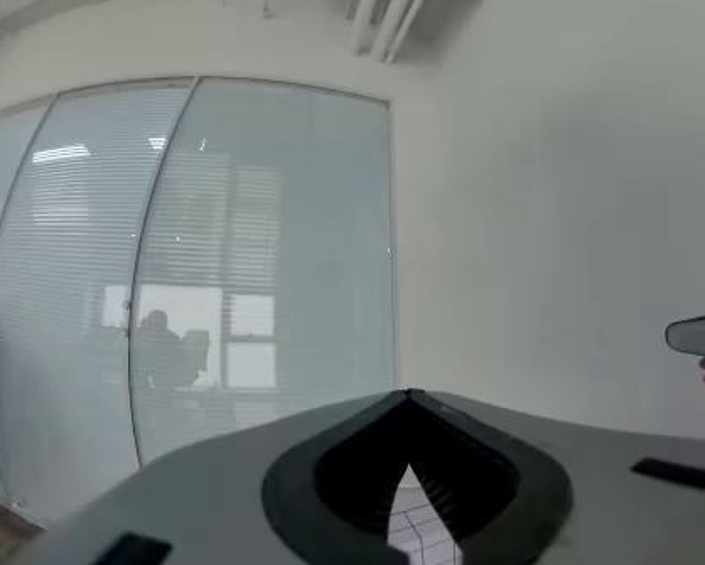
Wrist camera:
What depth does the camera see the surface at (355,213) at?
about 1074mm

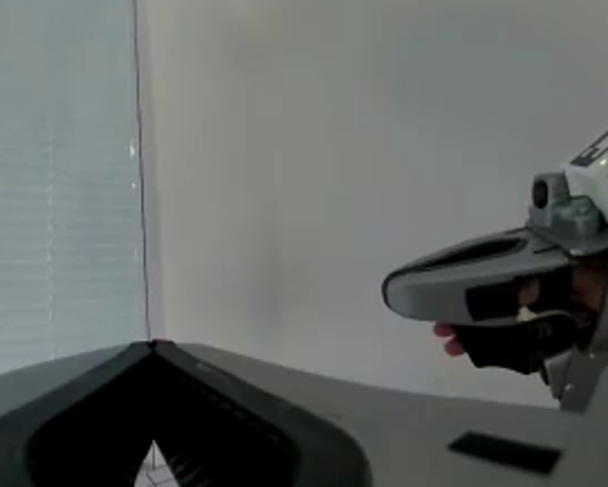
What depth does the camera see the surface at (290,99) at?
about 686mm

